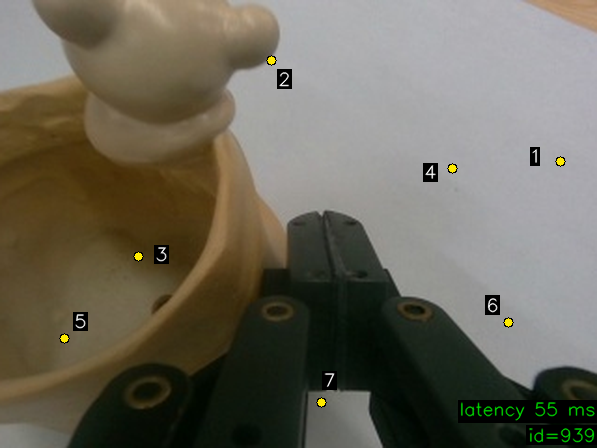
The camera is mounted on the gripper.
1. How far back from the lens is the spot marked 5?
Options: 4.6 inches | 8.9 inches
4.6 inches
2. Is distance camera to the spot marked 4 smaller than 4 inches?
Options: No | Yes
No
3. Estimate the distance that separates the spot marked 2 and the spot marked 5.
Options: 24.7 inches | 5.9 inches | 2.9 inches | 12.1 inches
5.9 inches
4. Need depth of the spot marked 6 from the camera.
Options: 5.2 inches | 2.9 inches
5.2 inches
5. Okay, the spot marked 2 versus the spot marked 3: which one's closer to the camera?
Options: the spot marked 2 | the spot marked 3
the spot marked 3
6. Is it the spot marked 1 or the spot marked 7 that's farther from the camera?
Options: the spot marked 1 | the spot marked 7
the spot marked 1
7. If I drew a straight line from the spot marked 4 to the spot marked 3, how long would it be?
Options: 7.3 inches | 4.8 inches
4.8 inches
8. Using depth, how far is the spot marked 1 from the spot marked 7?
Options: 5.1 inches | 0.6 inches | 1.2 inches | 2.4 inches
5.1 inches
